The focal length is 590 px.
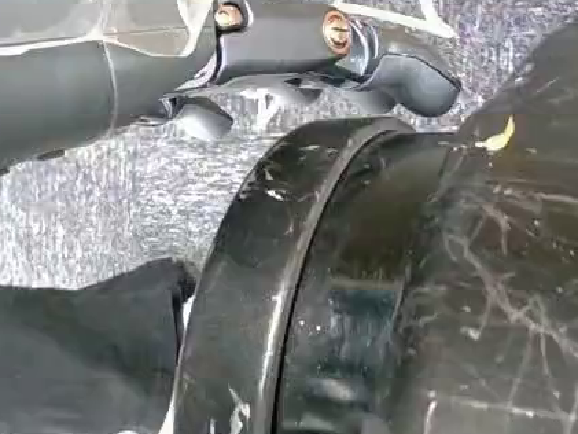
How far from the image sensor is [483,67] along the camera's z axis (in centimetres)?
68.3

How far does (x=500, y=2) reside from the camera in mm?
676

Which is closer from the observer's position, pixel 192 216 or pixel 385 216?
pixel 385 216

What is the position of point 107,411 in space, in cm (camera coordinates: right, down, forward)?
(-22.5, 24.1, 72.0)

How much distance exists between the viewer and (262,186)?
4.08 inches

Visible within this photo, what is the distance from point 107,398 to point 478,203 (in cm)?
72.3

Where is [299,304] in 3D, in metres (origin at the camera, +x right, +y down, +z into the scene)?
(0.002, 0.014, 0.090)

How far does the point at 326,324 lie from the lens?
88mm

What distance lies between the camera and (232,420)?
86 millimetres

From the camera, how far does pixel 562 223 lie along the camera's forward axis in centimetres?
6.8

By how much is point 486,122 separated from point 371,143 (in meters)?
0.024

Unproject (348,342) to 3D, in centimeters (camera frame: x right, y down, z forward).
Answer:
(0.9, 1.9, 8.6)

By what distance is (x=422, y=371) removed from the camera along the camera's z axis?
0.061 m

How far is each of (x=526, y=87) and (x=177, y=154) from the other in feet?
2.758

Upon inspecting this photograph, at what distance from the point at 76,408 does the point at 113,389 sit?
5.0cm

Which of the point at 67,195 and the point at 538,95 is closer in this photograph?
the point at 538,95

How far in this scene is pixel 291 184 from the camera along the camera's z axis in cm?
10.2

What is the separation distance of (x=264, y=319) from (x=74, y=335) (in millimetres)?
700

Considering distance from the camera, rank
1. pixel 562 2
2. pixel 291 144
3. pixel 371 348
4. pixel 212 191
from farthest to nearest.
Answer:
pixel 212 191
pixel 562 2
pixel 291 144
pixel 371 348

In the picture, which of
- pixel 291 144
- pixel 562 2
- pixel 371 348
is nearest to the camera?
pixel 371 348

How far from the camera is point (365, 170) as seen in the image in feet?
0.348

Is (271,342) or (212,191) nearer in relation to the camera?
(271,342)

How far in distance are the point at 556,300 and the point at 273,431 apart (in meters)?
0.046
